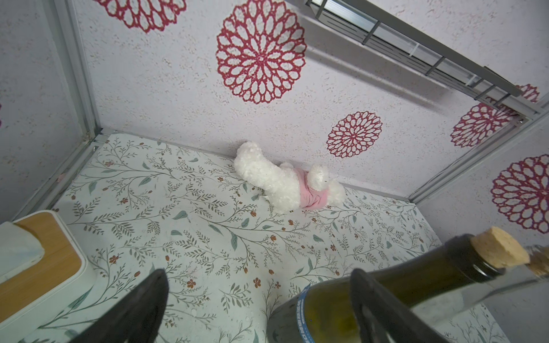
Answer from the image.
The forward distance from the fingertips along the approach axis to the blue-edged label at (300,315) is 8 centimetres.
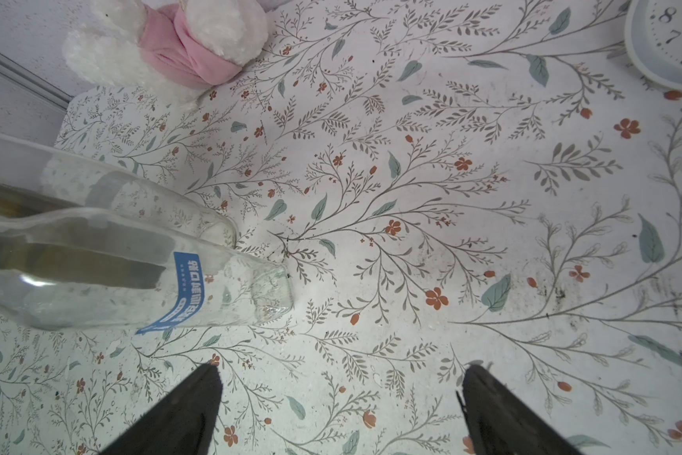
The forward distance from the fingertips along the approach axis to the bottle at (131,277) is 6 centimetres.
